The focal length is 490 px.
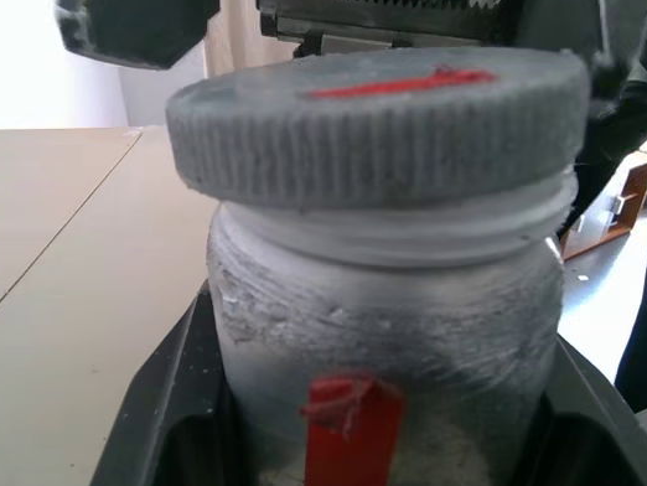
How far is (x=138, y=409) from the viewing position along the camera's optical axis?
0.193ft

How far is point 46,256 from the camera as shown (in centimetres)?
39.0

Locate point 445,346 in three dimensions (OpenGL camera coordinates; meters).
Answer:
(0.014, -0.012, -0.055)

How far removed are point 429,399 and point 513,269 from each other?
0.058 ft

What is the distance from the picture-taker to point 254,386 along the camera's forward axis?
0.196 ft

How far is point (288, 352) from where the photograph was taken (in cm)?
5.6

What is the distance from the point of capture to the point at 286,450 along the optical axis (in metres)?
0.06

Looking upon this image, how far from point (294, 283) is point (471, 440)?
2.9 centimetres

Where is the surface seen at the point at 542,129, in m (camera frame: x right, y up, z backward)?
(0.024, 0.012, -0.054)

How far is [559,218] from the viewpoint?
0.187 ft

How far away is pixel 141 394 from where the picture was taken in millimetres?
61

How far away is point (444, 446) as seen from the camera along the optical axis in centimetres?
5.9

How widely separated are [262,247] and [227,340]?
0.01 metres

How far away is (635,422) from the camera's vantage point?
6.2 cm

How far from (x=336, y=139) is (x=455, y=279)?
2.0 centimetres

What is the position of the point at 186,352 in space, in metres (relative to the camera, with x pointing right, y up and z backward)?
(-0.019, -0.015, -0.067)
